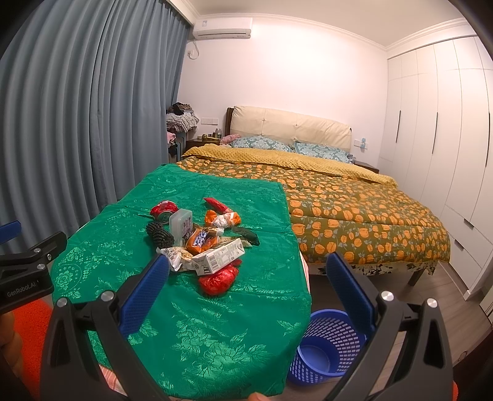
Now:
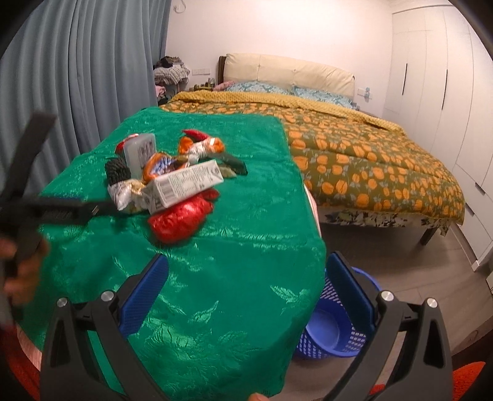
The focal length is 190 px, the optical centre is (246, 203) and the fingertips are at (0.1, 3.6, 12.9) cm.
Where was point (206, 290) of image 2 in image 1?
[239, 323]
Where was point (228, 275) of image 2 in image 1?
[252, 315]
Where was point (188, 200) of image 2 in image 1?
[225, 268]
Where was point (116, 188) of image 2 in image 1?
[167, 252]
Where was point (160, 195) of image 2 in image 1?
[210, 266]
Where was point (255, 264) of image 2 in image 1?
[268, 308]
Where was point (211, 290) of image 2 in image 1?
[242, 323]
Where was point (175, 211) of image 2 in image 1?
[218, 275]
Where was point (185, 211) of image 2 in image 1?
[224, 275]
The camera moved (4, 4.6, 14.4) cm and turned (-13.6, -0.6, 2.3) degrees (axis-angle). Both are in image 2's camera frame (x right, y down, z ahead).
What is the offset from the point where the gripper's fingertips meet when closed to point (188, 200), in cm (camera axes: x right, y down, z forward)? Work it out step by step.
In image 1: (225, 268)
Lens distortion: small
Corrected for the turn = (225, 268) rotated by (13.6, 0.6, -2.3) degrees = (230, 221)
Parallax in x = 230 - 188 = 42 px
Pixels from centre = 230 - 246 = -16 px
Depth = (focal length * move right - pixels from centre * move ahead) / parallax = (190 * 4 - (-16) * 14.4) / 42 = (760 - (-230.4)) / 42 = 990.4 / 42 = 23.6 cm
Right of the camera ~ -7.4 cm
Down from the camera ~ -0.4 cm
From the fingertips = (right, down, depth) - fingertips = (-7.4, -0.4, 23.6) - (0.1, 3.6, 12.9) = (-7.5, -4.0, 10.7) cm
Would the fingertips close on that exact spot? no
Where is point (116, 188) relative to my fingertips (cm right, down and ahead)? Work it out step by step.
In image 1: (167, 252)
Lens distortion: too large to triangulate
Depth by eye ~ 24.9 cm
Right of the camera ~ -20.5 cm
Down from the camera ~ -2.4 cm
From the fingertips = (right, down, depth) - fingertips = (-20.5, -2.4, 24.9) - (0.1, 3.6, 12.9) = (-20.6, -6.0, 12.0) cm
Would the fingertips close on that exact spot? no
